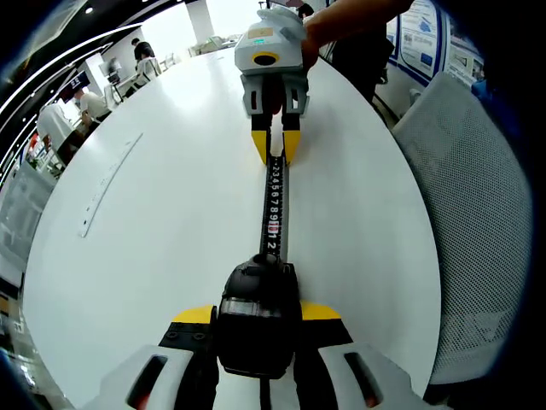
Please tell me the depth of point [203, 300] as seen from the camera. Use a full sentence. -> The image puts point [203, 300] at a depth of 6.6 inches.
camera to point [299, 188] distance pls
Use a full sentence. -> In this image, the depth of point [299, 188] is roughly 8.7 inches.
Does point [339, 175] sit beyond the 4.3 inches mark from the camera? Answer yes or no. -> Yes.
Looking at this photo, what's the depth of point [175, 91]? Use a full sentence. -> Point [175, 91] sits 20.5 inches from the camera.
